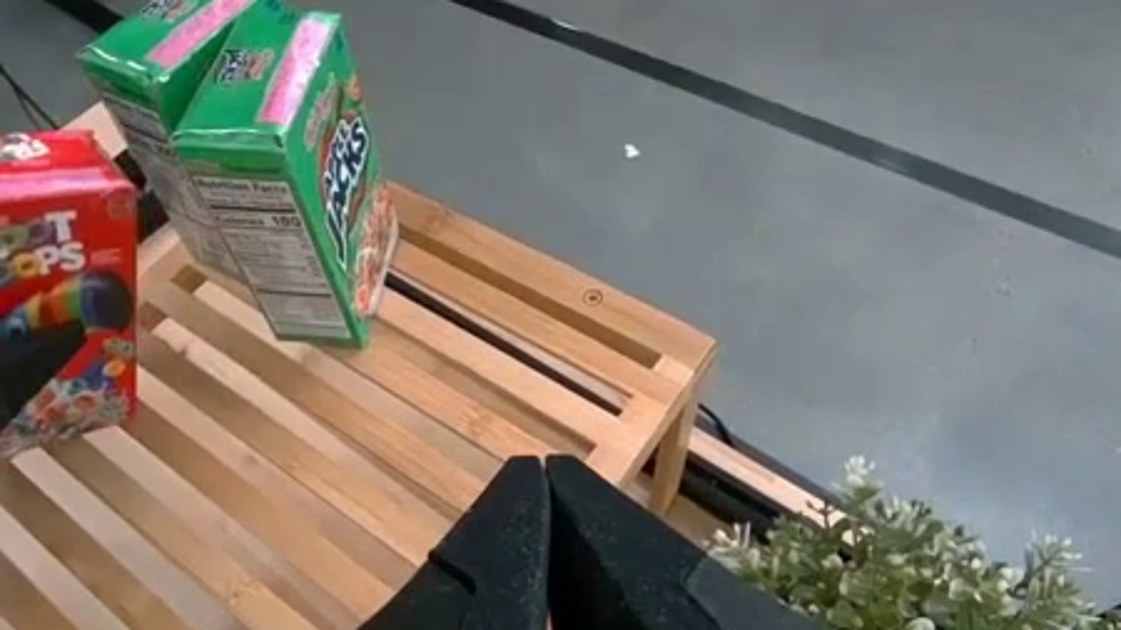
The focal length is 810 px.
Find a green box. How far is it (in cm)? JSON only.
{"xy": [272, 140], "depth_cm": 26.4}
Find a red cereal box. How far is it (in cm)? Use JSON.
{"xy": [6, 207], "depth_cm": 24.0}
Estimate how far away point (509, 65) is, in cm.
211.7
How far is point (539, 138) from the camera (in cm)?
194.9
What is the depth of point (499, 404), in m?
0.341
